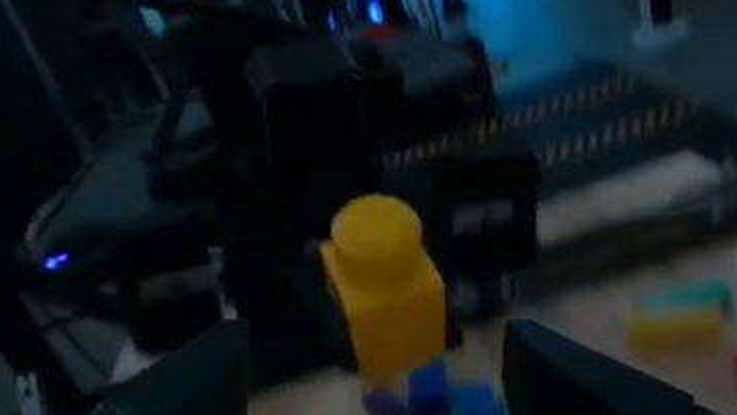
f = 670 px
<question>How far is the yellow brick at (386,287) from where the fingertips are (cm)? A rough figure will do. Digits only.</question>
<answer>10</answer>
